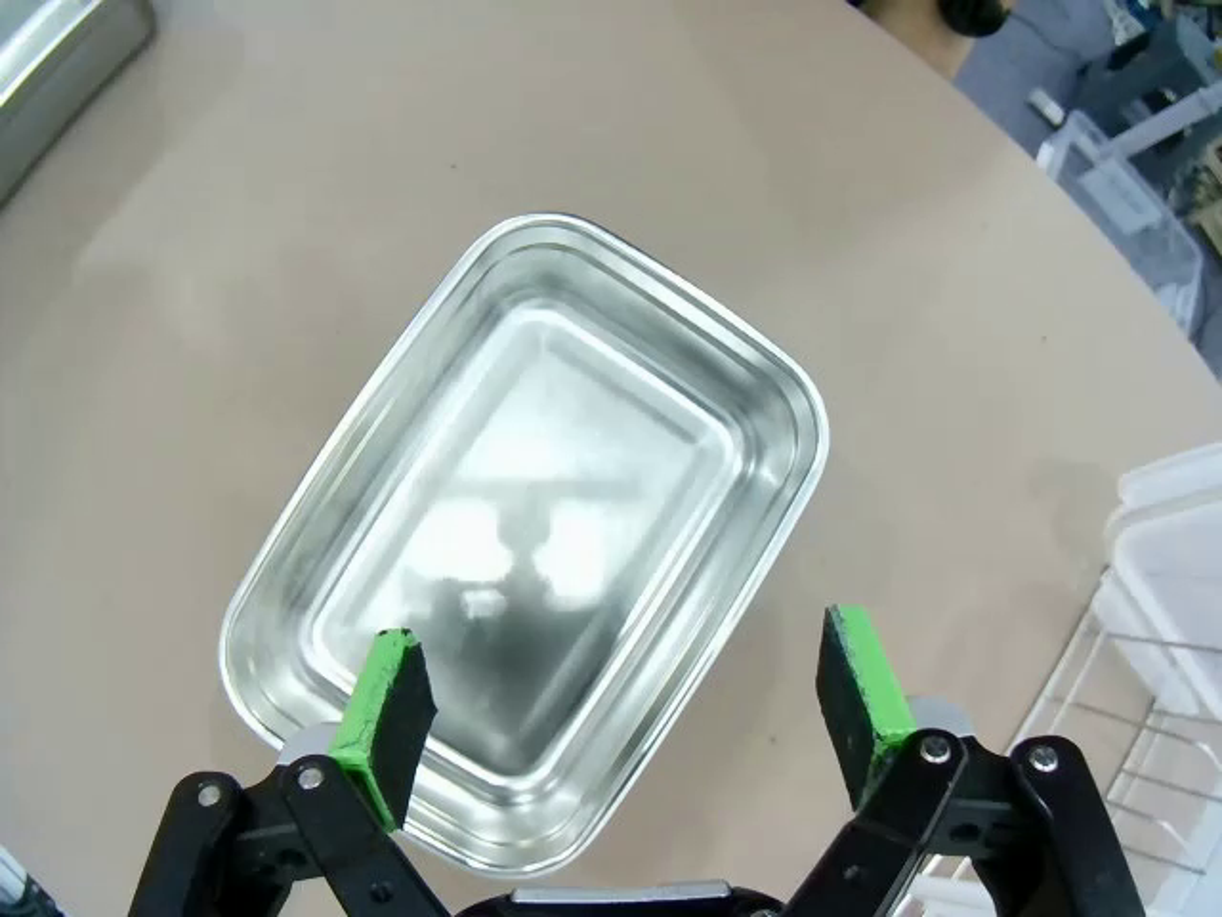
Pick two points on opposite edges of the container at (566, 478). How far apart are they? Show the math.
True span ~ 13.1 cm
Opposite edges: (342, 422), (708, 665)
Apparent span = sqrt((708 - 342)**2 + (665 - 422)**2) = 439 px
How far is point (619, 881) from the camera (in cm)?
24.1
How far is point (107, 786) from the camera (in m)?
0.215
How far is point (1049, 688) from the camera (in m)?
0.273
